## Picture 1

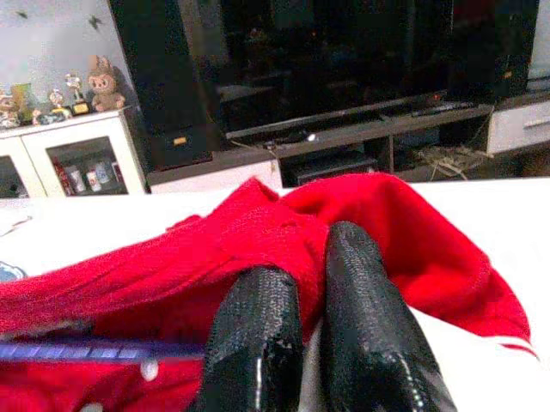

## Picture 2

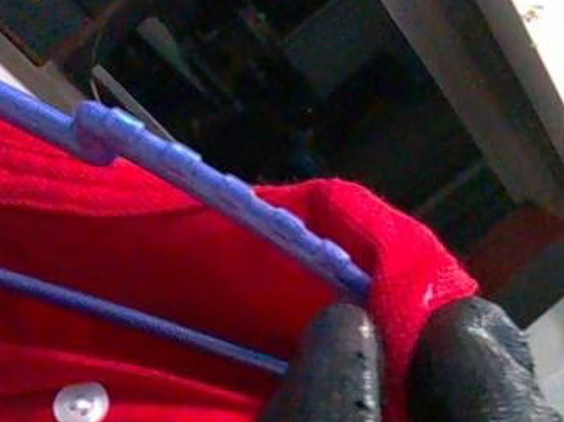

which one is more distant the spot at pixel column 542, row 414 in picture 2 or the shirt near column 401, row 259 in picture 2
shirt near column 401, row 259 in picture 2
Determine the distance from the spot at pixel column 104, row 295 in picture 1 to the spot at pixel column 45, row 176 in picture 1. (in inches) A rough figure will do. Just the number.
55
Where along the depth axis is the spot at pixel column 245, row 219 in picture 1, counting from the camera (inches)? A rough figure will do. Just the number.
3
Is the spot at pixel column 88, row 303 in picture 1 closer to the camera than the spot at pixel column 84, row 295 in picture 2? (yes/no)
Yes.
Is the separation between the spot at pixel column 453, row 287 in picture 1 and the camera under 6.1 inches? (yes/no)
Yes.
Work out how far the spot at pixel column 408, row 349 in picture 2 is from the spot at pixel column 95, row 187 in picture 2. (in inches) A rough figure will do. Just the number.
3
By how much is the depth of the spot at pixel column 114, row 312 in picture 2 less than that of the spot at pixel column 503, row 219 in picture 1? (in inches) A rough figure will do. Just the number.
14
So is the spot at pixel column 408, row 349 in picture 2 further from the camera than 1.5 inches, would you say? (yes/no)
Yes.
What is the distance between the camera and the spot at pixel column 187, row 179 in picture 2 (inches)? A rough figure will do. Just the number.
4
